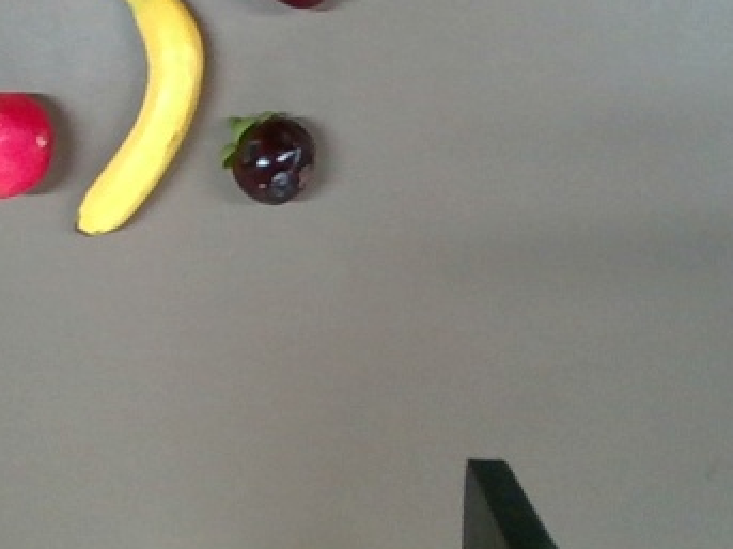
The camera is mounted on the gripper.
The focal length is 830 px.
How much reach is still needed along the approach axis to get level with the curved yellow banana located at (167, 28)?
41.9 cm
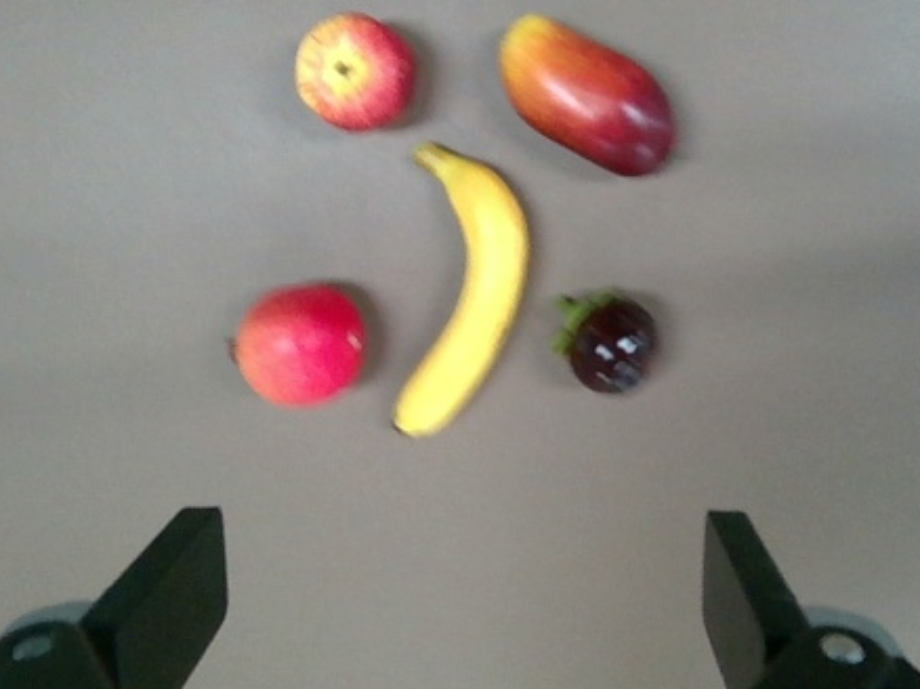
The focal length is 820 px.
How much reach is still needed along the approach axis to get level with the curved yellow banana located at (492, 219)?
34.7 cm
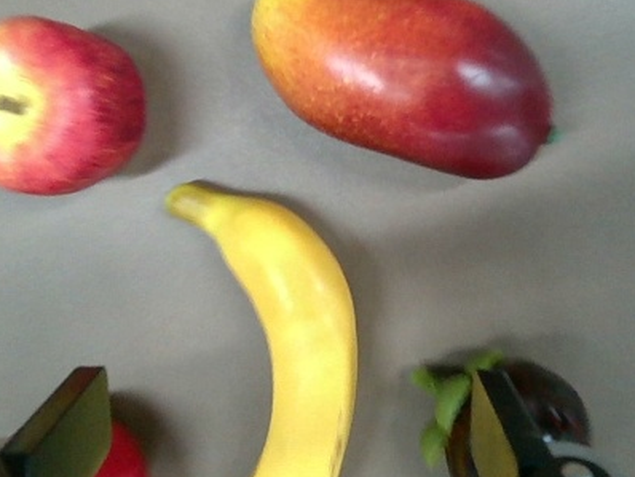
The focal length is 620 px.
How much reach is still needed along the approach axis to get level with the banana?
8.6 cm
